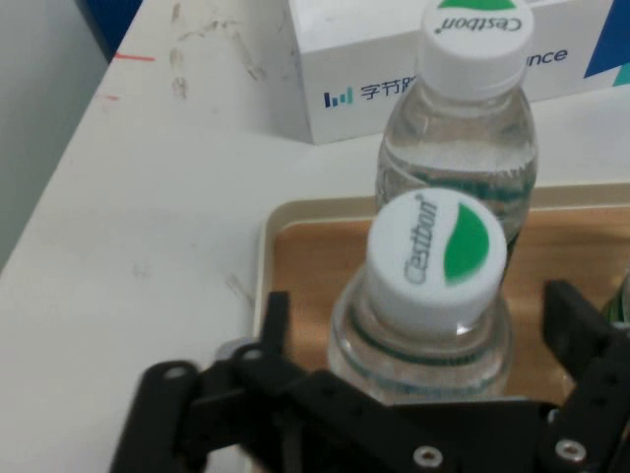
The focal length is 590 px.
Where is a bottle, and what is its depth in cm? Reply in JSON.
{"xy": [460, 133], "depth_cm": 19.8}
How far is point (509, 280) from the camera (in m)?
0.338
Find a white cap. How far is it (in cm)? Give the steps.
Position in the image: (473, 49)
Opposite edges: (418, 50), (529, 50)
Span in pixels = 529 - 418 = 111 px
True span ≈ 3.2 cm
Depth = focal length × true span / span in pixels = 590 × 3.2 / 111 = 17.0 cm
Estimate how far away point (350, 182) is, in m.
0.384
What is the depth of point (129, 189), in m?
0.393
